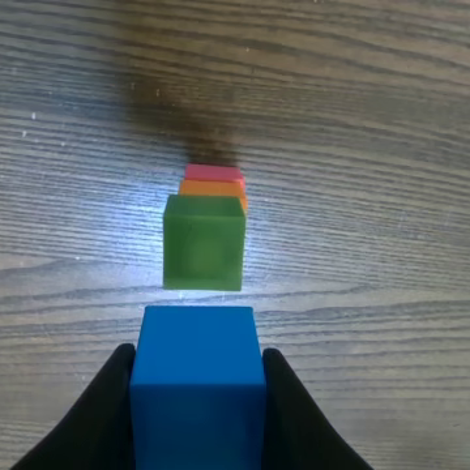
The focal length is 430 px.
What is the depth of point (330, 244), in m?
0.246
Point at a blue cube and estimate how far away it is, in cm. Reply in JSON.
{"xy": [196, 385], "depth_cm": 7.6}
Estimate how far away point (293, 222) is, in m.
0.241
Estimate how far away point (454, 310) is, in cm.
26.1
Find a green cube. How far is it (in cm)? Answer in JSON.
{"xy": [203, 217], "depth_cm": 14.5}
